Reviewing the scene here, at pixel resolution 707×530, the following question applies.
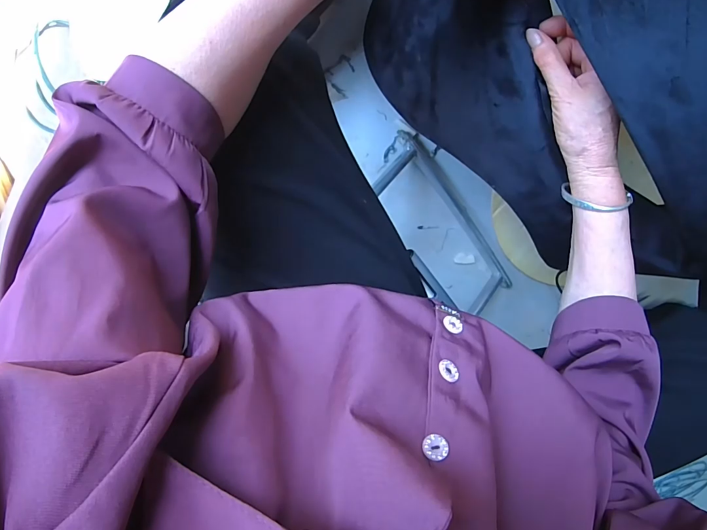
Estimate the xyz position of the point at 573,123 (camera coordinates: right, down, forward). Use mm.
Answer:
(172, -112, 264)

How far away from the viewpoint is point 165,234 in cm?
20.5

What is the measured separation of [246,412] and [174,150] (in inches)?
5.52

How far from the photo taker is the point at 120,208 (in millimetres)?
178

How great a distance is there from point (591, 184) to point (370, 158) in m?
0.444

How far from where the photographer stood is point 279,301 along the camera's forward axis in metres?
0.223

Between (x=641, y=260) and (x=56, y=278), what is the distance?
1.587ft

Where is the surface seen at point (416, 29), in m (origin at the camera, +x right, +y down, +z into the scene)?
(0.069, -0.249, 0.367)

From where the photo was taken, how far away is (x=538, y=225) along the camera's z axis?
45.4 centimetres

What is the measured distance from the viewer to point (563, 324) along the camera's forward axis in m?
0.313

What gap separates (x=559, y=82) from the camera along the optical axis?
0.854 feet

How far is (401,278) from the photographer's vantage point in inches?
13.95

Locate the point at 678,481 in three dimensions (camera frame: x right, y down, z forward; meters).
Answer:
(1.655, 1.006, 1.268)

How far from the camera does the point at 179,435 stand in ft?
0.426

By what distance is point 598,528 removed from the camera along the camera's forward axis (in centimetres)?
16.0
